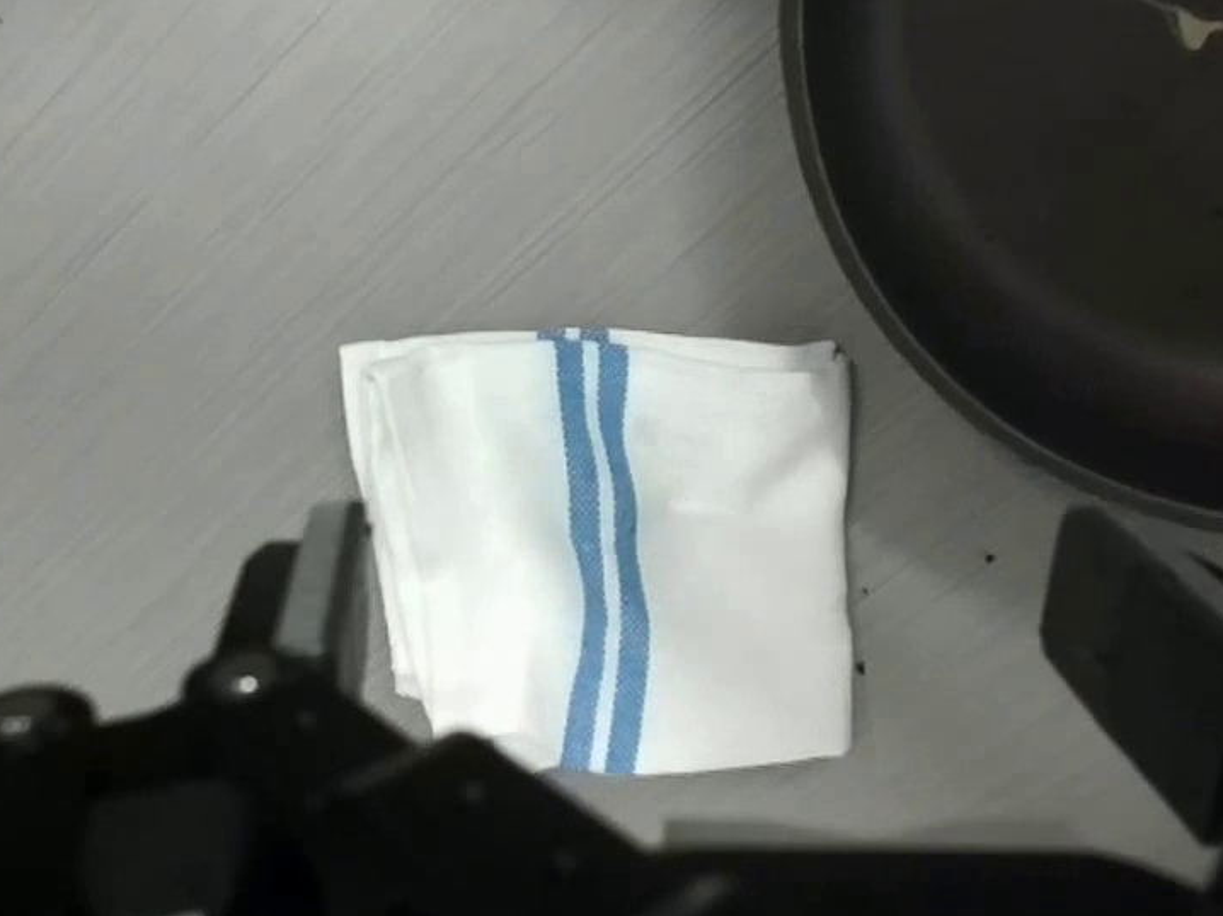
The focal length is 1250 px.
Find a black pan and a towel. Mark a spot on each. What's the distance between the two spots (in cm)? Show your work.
Black pan: at (1174, 7), depth ~ 36.1 cm
Towel: at (598, 467), depth ~ 40.6 cm
Difference across the image ~ 21.0 cm
Depth difference = 40.6 - 36.1 = 4.5 cm
Straight-line distance = sqrt(difference across the image**2 + depth difference**2) = sqrt(21.0**2 + 4.5**2) = 21.5 cm
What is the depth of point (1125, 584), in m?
0.144
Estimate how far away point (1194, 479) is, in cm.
35.3
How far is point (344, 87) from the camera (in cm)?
41.1
